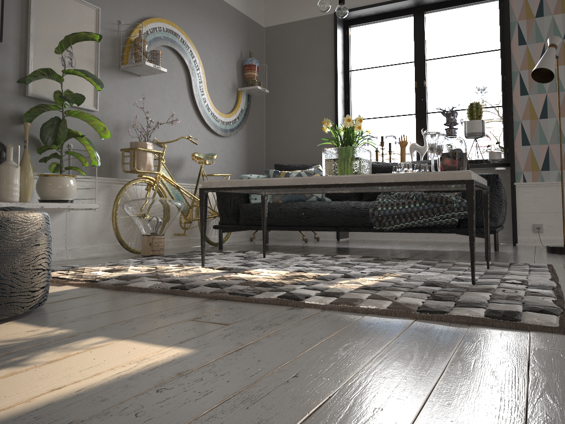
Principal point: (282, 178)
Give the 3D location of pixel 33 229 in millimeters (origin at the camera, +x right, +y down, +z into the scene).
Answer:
(-800, 163, 1571)

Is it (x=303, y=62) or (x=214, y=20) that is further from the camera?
(x=303, y=62)

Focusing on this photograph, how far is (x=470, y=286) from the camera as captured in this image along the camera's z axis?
2.02 meters

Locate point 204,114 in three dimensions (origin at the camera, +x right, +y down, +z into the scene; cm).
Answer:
(-78, -64, 487)

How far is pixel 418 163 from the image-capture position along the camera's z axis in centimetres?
407

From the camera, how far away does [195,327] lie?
1.42m

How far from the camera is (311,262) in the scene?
3055 millimetres

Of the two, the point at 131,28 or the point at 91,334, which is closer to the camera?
the point at 91,334

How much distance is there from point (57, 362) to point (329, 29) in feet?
17.0

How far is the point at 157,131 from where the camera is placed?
4.31m

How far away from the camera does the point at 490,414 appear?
80 centimetres

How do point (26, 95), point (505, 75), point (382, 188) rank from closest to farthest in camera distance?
point (382, 188)
point (26, 95)
point (505, 75)

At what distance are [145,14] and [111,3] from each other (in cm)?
39

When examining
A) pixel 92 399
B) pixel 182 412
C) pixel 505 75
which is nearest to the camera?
pixel 182 412

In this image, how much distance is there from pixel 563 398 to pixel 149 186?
3494 millimetres

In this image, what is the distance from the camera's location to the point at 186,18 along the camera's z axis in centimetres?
473

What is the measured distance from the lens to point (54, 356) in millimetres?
1136

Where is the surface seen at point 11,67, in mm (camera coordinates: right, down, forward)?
(-1732, -713, 3124)

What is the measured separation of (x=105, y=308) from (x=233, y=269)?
103 centimetres

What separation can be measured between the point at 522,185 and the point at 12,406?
15.4ft

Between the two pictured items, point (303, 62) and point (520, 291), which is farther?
point (303, 62)

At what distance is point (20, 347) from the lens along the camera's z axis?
1207 millimetres

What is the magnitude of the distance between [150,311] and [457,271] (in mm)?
1609
